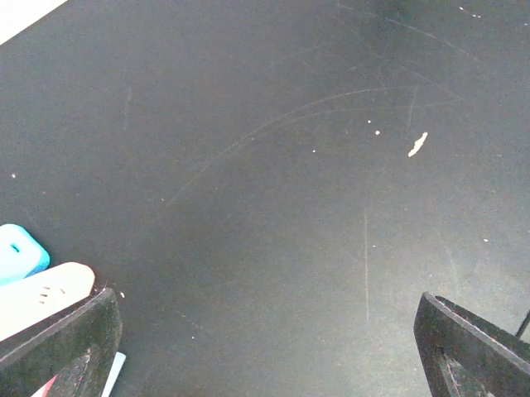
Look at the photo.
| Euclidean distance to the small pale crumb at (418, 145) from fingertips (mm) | 346 |
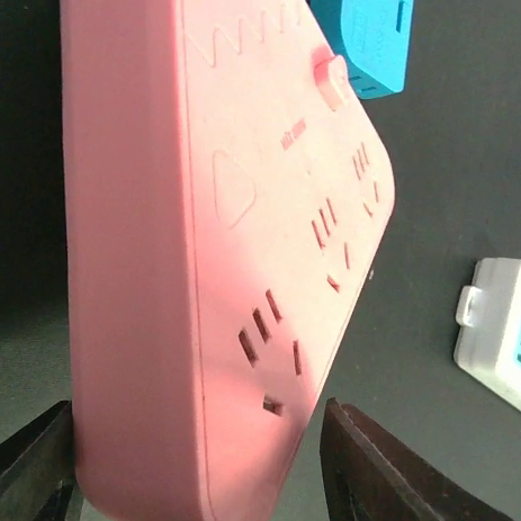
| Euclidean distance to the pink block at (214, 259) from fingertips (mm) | 43 |
